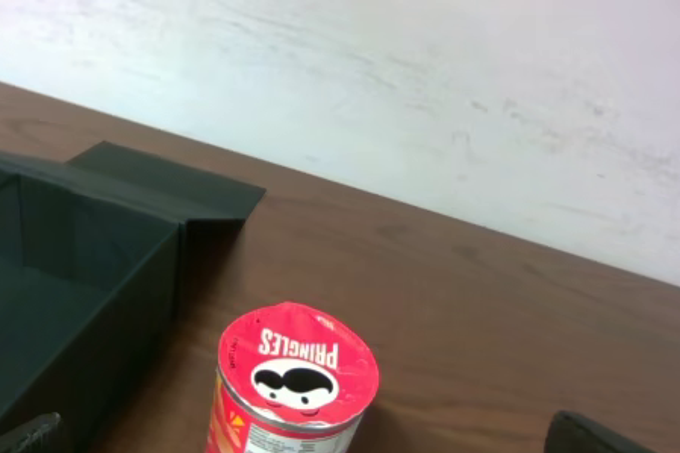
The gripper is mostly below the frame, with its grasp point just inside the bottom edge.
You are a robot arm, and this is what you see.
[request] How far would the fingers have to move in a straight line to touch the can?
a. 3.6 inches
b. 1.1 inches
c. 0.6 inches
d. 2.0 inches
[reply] a
